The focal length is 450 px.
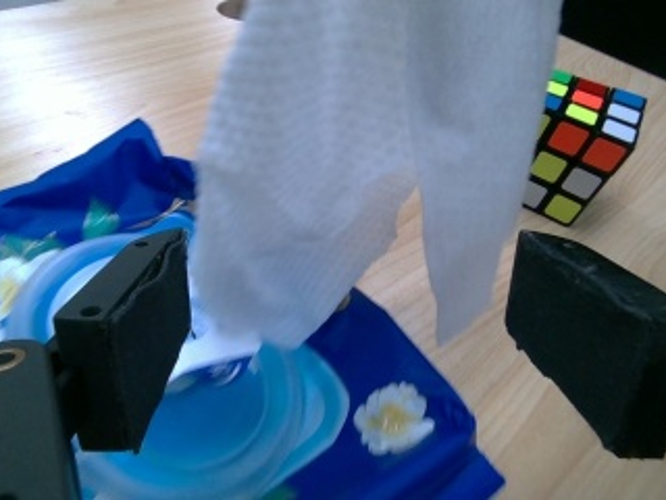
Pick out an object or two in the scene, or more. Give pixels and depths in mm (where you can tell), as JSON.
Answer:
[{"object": "pack", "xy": [19, 240], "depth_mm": 166}, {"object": "cube", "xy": [585, 146], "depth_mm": 234}, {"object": "white wipe", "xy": [352, 157]}]

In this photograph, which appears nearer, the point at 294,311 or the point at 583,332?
the point at 583,332

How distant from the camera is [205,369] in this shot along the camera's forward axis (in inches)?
5.34

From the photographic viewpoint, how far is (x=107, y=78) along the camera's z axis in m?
0.300

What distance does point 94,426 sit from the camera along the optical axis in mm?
60

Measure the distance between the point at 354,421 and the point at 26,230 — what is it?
149 mm

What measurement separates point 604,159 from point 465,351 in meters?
0.121

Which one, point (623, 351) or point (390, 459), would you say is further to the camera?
point (390, 459)

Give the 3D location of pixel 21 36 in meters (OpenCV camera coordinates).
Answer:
(-0.234, -0.161, 0.322)

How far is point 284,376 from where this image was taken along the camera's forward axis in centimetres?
15.4

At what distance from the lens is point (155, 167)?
19.7 centimetres

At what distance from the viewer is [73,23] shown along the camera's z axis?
1.135 ft

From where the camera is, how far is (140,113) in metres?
0.278

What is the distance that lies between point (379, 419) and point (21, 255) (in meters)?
0.141

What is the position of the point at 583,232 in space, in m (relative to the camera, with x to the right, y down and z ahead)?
(0.140, -0.010, 0.262)

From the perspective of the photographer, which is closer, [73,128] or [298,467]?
[298,467]

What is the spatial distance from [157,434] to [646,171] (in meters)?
0.335

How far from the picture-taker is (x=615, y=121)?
0.234 m
